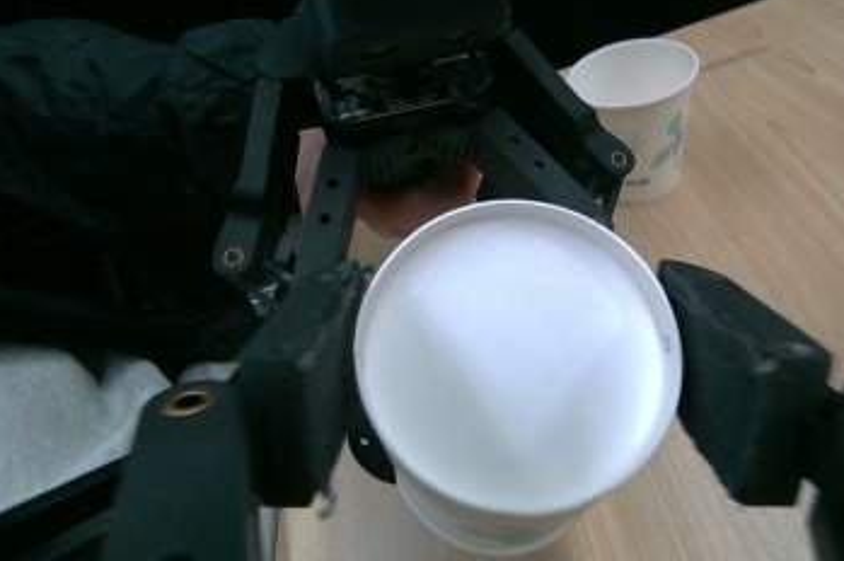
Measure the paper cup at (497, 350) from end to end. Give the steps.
Actual size ≈ 5.3 cm
Edges: (407, 242), (613, 489)
Size in the image = √((613 - 407)² + (489 - 242)²) = 322 px
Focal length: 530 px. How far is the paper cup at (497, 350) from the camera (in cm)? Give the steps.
Distance from the camera = focal length · actual size / size in the image = 530 · 5.3 / 322 = 8.7 cm
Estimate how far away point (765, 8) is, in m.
0.45
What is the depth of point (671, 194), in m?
0.34
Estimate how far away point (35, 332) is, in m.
0.27
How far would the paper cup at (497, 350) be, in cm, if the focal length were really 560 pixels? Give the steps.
Distance from the camera = focal length · actual size / size in the image = 560 · 5.3 / 322 = 9.2 cm
